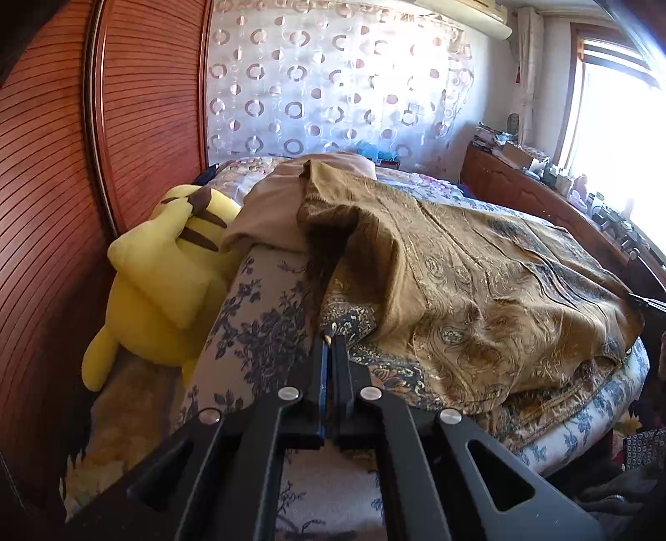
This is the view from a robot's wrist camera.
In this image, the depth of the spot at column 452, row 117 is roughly 169.4 centimeters.
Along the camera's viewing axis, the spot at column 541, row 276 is 23.7 centimeters out.
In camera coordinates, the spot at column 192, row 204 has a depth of 40.4 centimeters.
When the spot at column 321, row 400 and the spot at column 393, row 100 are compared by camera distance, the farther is the spot at column 393, row 100.
